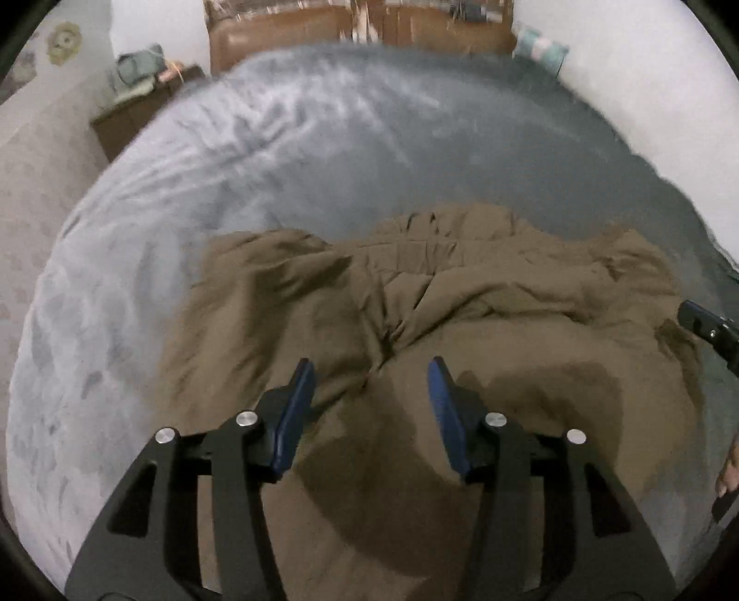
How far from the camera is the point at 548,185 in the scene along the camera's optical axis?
1.619 ft

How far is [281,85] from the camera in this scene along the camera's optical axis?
0.859 metres

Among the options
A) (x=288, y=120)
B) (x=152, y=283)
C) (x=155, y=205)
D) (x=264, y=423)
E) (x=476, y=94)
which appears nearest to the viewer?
(x=264, y=423)

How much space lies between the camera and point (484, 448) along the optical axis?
6.9 cm

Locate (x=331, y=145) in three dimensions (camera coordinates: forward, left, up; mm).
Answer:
(553, 86, 329)

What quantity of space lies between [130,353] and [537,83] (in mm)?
1763

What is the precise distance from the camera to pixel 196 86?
0.973 metres

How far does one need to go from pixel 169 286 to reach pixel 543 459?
0.451 meters

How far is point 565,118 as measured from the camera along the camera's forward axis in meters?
0.749

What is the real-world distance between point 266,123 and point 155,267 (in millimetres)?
529

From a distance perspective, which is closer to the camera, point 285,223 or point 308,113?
point 285,223

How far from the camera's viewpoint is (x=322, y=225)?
0.407 metres

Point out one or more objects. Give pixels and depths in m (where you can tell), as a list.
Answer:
- bed (323,153): 0.533 m
- brown jacket (462,323)

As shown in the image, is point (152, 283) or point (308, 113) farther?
point (308, 113)

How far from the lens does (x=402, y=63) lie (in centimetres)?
96.2

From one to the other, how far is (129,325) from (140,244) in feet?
0.590

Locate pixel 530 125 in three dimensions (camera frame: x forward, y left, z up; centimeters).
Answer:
(67.7, -50.5, 54.5)

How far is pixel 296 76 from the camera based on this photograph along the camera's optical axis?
89.3 centimetres
